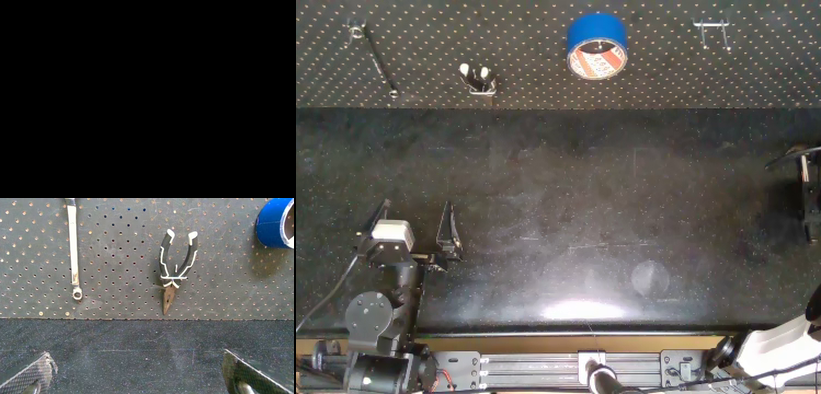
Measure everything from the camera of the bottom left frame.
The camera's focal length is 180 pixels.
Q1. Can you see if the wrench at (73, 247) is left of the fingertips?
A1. Yep.

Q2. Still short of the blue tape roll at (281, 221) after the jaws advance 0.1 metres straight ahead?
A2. Yep.

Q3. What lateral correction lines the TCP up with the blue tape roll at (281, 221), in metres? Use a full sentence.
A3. To line the gripper up with the blue tape roll at (281, 221), it needs to move 0.211 metres right.

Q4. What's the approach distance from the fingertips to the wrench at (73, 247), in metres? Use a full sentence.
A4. For the fingertips to be even with the wrench at (73, 247), the arm must advance 0.223 metres.

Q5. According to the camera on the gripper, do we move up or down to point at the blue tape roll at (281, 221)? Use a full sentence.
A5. In image space, the end effector points at the blue tape roll at (281, 221) after moving up.

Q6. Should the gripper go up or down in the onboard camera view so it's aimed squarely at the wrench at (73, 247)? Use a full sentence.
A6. To point right at the wrench at (73, 247), the image-frame shift for the gripper is up.

